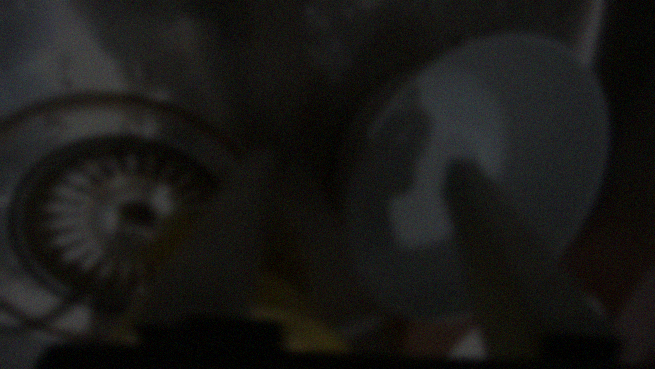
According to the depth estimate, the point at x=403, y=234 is 172 mm from the camera.
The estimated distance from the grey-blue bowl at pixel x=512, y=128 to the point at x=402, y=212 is 64 mm.
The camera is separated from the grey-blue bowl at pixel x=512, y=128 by 151 mm.
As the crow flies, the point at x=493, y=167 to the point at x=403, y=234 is 56 mm.
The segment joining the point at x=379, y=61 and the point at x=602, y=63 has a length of 114 mm.
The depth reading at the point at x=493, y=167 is 165 mm.
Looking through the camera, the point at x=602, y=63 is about 167 mm away.
